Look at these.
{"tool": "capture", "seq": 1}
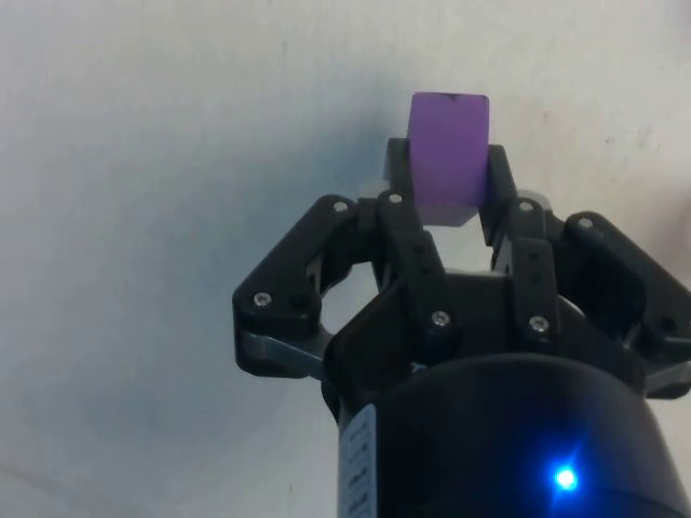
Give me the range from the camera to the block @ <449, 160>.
about 0.209 m

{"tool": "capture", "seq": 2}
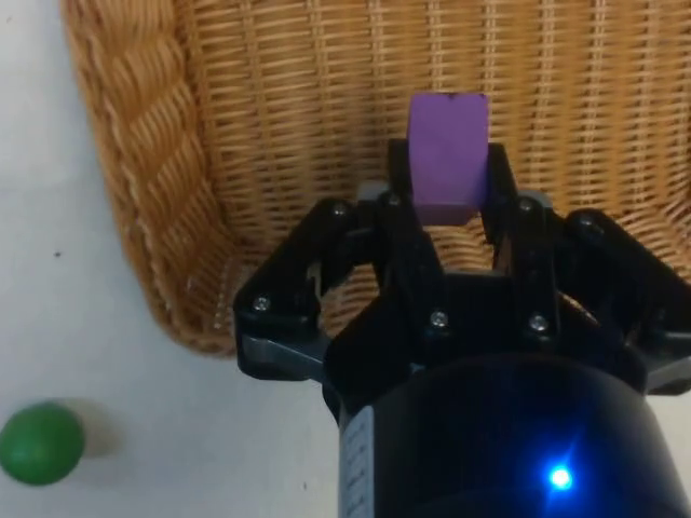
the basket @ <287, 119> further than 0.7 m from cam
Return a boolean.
false

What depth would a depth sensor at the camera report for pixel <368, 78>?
about 0.305 m

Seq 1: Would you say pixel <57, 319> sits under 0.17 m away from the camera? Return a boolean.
false

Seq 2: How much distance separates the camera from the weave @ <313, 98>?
about 0.307 m

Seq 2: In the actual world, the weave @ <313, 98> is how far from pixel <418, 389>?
about 0.214 m

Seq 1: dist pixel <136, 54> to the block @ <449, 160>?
about 0.173 m

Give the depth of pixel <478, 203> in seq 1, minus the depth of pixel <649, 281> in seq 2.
0.046 m

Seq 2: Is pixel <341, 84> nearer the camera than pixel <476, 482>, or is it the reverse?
pixel <476, 482>

